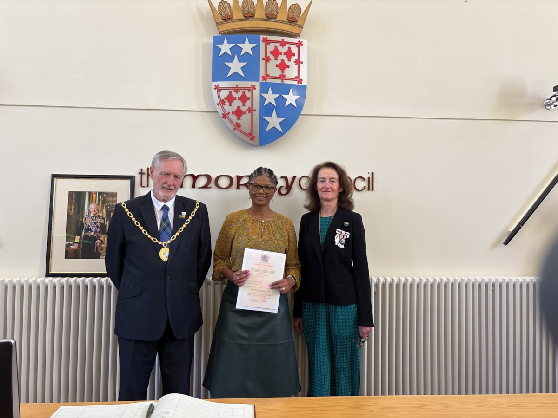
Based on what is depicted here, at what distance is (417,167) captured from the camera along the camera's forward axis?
287 centimetres

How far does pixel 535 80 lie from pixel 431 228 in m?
1.52

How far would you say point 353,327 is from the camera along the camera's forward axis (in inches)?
91.2

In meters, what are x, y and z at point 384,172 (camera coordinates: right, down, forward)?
(0.84, -0.29, 2.84)

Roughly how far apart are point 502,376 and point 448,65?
2.50 meters

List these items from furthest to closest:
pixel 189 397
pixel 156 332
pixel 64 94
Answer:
pixel 64 94, pixel 156 332, pixel 189 397

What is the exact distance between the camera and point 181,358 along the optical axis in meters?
2.13

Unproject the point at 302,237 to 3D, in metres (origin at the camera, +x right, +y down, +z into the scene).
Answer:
(0.16, 0.20, 2.45)

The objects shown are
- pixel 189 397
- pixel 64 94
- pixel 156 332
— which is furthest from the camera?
pixel 64 94

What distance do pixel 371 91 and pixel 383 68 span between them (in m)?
0.21

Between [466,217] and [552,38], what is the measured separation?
166 centimetres

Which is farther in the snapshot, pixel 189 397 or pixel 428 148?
pixel 428 148

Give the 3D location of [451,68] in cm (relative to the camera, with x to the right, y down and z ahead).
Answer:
(140, -114, 290)

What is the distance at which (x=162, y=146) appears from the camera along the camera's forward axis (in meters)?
2.70

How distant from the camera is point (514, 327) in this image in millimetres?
2793

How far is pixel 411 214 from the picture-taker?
2.86 m

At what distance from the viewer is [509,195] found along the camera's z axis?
2938mm

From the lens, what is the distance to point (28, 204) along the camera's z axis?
8.63ft

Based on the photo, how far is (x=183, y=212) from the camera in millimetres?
2148

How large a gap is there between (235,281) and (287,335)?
19.6 inches

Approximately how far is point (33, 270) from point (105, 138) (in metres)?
1.10

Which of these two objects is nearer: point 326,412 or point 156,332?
point 326,412
